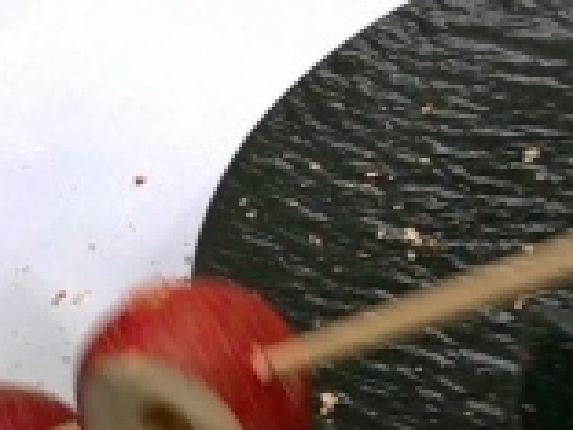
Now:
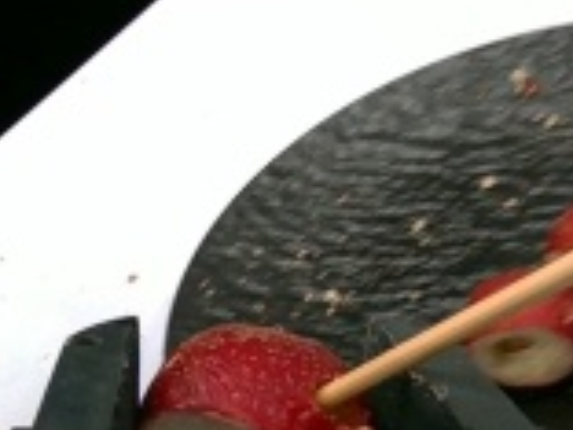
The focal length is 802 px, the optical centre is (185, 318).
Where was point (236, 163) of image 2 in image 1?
[276, 49]
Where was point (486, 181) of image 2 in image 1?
out of view
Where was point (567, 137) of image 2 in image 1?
out of view
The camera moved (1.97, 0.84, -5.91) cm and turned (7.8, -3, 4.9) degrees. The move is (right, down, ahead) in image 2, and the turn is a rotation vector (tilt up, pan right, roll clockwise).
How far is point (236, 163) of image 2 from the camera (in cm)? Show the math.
Match in image 1: (276, 49)
Lens distortion: small
Without the rotation = (276, 49) rotated by (-7.8, 3, -4.9) degrees = (297, 156)
Shift in x = 297 − 236 = 61 px
Pixels from centre = 297 − 185 = 112 px
Depth = (focal length × move right − pixels from centre × move ahead) ÷ shift = (802 × 1.97 − 112 × (-5.91)) ÷ 61 = (1579.94 − (-661.92)) ÷ 61 = 2241.86 ÷ 61 = 36.8 cm
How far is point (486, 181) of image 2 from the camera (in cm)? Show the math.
Match in image 1: out of view, so can't triangulate
Depth ≈ 26.2 cm
